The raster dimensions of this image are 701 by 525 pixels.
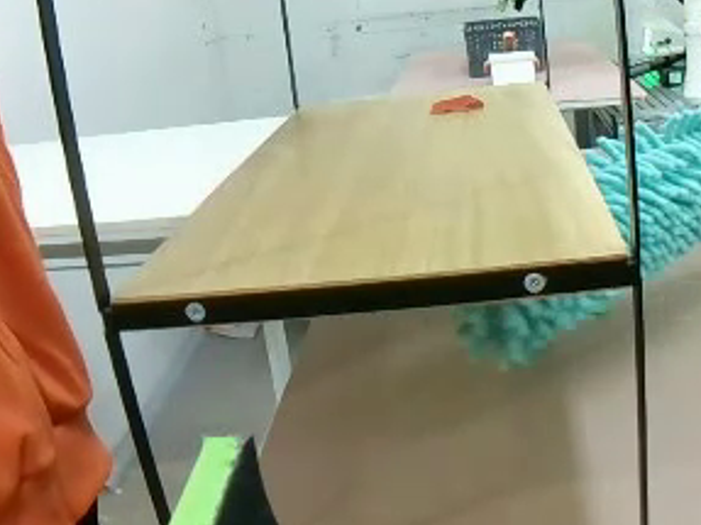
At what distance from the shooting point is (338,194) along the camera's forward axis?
0.437m

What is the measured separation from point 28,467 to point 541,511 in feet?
1.073

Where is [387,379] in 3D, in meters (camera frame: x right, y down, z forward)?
(0.024, 0.079, 0.596)

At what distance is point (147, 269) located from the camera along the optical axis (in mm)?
364

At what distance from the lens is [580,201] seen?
1.212 feet

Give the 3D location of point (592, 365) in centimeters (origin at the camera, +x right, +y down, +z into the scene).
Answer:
(15.7, 6.9, 56.5)

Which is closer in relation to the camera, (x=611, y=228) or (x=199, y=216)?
(x=611, y=228)

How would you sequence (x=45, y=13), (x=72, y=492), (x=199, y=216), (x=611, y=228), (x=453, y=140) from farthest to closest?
(x=72, y=492) → (x=453, y=140) → (x=199, y=216) → (x=611, y=228) → (x=45, y=13)

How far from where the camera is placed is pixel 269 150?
1.832ft

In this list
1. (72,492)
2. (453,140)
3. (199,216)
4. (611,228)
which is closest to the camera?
(611,228)

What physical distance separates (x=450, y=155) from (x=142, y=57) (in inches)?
97.72

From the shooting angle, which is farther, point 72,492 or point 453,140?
point 72,492

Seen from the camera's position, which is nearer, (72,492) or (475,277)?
(475,277)

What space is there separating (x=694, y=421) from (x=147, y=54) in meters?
2.591

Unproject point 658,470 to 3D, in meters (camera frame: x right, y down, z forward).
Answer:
(0.161, 0.113, 0.444)

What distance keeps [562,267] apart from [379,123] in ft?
0.997

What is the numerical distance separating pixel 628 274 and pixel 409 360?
1.050 feet

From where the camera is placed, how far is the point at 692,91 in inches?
77.89

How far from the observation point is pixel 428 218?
382 millimetres

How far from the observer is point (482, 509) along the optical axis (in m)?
0.442

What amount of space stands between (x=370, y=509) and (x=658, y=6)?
2596 millimetres

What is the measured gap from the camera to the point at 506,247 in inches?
13.05

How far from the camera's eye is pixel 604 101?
6.074 feet
